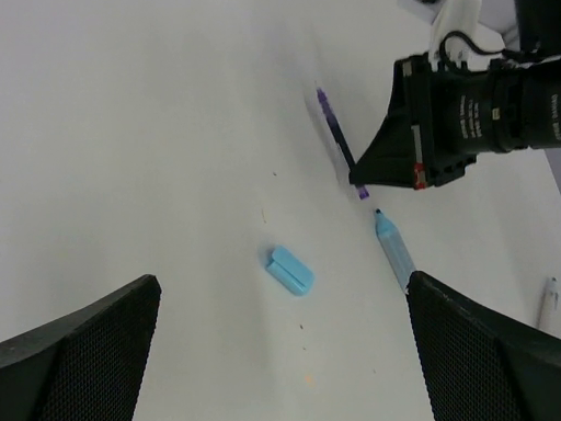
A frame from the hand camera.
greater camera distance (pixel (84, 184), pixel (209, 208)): pixel (209, 208)
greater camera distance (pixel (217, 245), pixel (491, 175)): pixel (491, 175)
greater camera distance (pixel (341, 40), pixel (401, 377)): pixel (341, 40)
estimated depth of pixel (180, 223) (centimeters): 32.5
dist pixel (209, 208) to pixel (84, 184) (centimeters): 9.3
